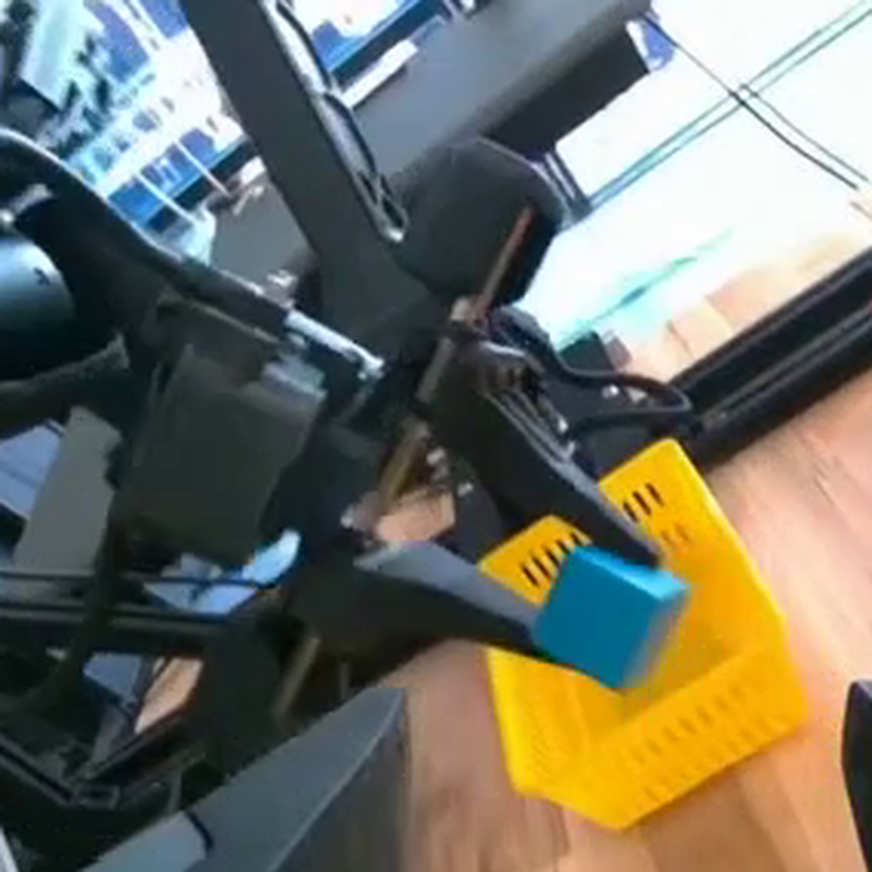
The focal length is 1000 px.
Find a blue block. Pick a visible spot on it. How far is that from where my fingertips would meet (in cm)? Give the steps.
Where the fingertips would meet: at (642, 722), depth ~ 10.9 cm
Blue block: at (609, 612), depth ~ 26.9 cm
Ahead = object depth - fingertip depth = 26.9 - 10.9 = 16.0 cm
Right of the fingertips ~ 0.7 cm
Down from the fingertips ~ -0.2 cm
Total distance = sqrt(ahead**2 + right**2 + down**2) = sqrt(16.0**2 + 0.7**2 + (-0.2)**2) = 16.0 cm
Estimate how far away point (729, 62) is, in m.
3.215
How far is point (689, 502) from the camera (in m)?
0.461
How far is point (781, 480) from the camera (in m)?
0.487
